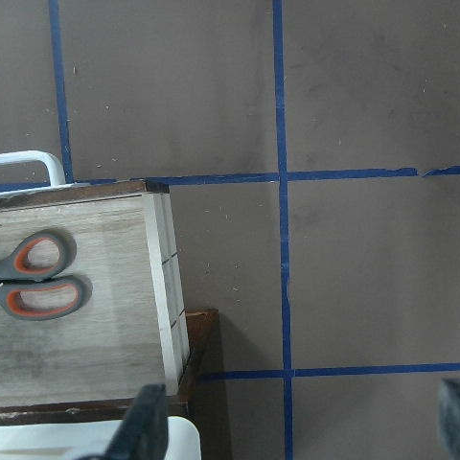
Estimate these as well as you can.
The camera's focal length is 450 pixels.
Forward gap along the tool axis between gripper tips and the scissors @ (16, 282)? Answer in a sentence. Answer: Along where the gripper points, the separation between its tips and the scissors @ (16, 282) is 9.1 inches.
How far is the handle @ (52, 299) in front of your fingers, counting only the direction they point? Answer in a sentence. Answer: Depth-wise, along the approach, the handle @ (52, 299) lies in front of the fingers by 9.2 inches.
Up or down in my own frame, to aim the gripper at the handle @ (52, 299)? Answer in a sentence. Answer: In the gripper frame, pointing straight at the handle @ (52, 299) requires the gripper to move down.
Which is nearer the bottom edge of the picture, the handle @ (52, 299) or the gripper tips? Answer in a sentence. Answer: The gripper tips are nearer the bottom of the picture than the handle @ (52, 299).
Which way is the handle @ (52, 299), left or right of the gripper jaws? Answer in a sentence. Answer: To grasp the handle @ (52, 299), the jaws have to slide left.
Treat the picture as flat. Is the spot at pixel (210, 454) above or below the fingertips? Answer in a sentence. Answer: The spot at pixel (210, 454) appears below the fingertips in the picture.
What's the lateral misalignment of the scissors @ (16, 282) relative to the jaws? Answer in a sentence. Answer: The side-to-side move that centers the gripper on the scissors @ (16, 282) is 9.3 inches left.
